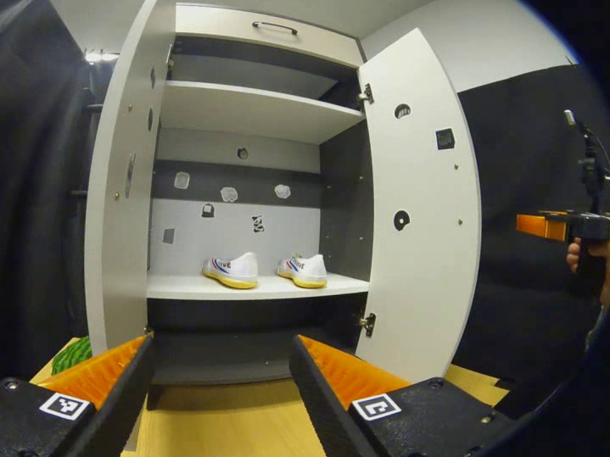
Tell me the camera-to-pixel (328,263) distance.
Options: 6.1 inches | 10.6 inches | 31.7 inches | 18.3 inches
31.7 inches
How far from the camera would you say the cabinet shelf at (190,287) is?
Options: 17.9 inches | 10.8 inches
17.9 inches
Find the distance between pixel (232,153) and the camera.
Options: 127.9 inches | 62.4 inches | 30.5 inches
30.5 inches
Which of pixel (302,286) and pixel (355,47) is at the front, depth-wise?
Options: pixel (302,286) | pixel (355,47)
pixel (302,286)
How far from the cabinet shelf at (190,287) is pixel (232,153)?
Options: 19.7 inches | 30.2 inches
19.7 inches
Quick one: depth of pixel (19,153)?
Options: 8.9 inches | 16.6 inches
16.6 inches
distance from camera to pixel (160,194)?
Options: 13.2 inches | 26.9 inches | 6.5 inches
26.9 inches
